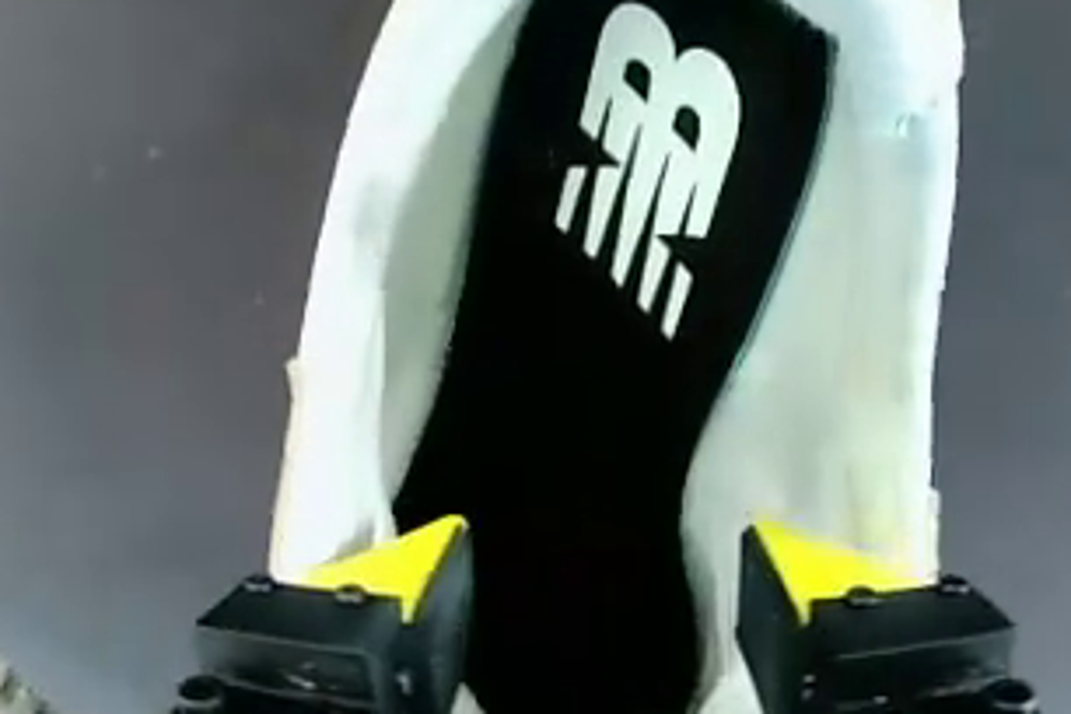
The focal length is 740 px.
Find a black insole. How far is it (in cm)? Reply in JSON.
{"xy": [656, 120], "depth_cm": 13.1}
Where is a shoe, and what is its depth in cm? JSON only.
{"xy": [624, 302], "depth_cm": 14.3}
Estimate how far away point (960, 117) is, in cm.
16.3
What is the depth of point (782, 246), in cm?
13.1
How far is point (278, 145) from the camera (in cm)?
18.5
